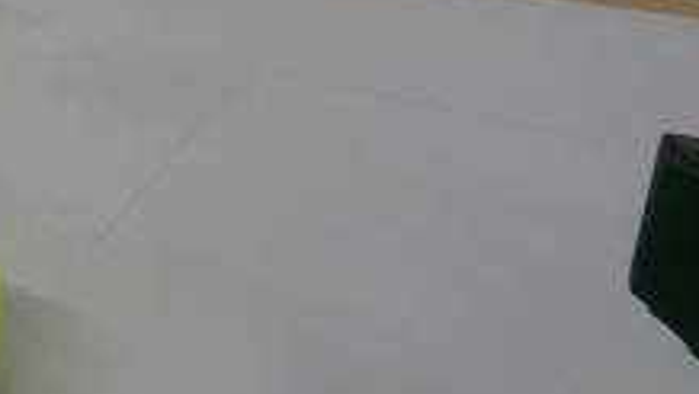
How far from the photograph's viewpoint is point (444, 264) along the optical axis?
0.752ft

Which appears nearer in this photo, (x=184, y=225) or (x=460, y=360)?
(x=460, y=360)

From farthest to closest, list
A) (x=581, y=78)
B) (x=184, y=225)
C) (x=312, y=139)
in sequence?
(x=581, y=78), (x=312, y=139), (x=184, y=225)

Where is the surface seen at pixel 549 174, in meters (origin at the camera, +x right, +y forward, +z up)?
(0.073, 0.276, 0.009)

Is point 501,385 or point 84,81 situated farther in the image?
point 84,81

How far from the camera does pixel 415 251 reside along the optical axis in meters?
0.232

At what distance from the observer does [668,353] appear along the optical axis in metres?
0.213

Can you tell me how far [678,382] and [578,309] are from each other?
0.030 m

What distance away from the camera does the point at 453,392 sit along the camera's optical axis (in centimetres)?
19.2

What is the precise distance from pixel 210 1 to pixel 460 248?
21.1 cm

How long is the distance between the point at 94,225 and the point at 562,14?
0.288 metres

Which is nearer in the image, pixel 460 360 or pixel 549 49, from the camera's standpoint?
pixel 460 360

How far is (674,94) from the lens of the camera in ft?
1.110

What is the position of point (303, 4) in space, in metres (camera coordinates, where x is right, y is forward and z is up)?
(-0.026, 0.376, 0.105)

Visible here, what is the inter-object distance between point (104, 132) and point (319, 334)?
12.3 cm

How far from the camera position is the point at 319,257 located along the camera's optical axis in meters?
0.223

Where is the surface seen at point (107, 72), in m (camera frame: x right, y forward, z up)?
(-0.108, 0.297, 0.056)

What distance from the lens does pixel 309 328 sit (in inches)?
7.90

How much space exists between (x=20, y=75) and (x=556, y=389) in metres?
0.241

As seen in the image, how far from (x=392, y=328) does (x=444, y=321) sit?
1.6 cm

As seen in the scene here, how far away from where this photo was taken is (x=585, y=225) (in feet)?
0.835

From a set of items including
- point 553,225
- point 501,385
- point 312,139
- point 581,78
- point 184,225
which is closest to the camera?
point 501,385

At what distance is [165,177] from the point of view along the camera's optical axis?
0.801 ft
